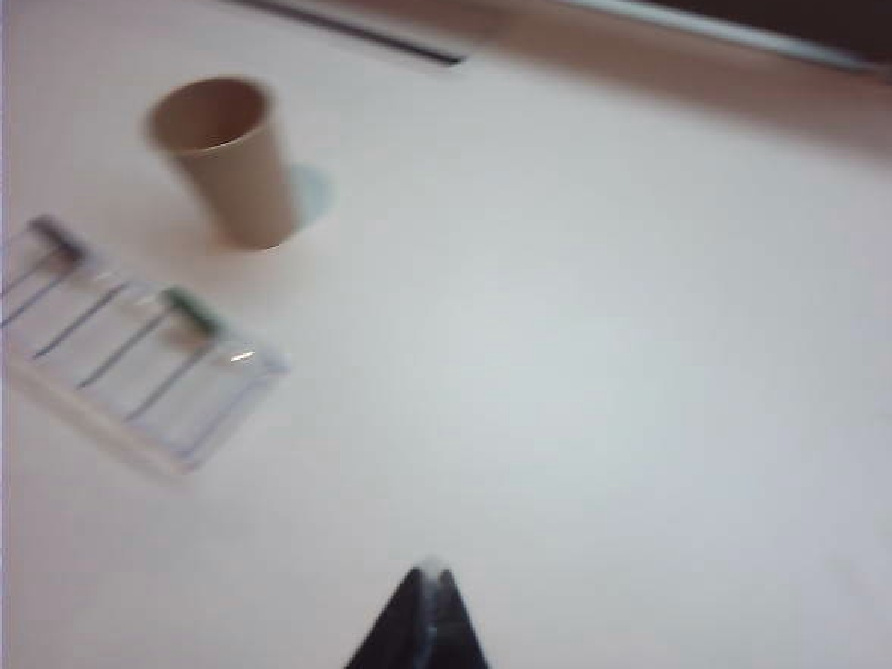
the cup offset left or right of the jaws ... 18cm to the left
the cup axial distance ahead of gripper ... 37cm
